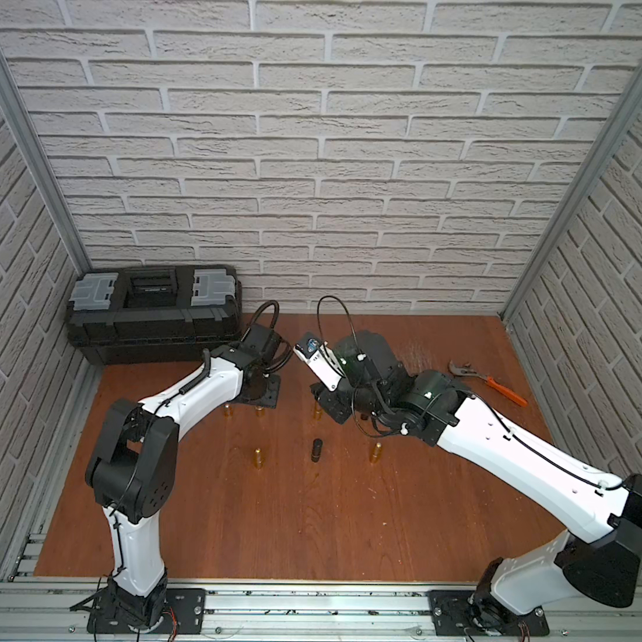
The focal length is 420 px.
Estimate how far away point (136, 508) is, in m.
0.502
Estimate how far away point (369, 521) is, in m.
0.862
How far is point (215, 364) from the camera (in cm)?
66.2
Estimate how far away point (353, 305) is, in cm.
125.8
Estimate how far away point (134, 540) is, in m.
0.560
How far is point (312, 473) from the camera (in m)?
0.926
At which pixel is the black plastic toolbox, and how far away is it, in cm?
(158, 312), 98.3 cm
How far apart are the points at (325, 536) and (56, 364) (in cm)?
74.2
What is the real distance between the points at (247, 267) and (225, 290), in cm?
15.4
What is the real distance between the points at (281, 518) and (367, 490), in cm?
19.3
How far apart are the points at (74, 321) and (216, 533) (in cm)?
57.5
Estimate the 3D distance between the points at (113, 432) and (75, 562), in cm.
47.2
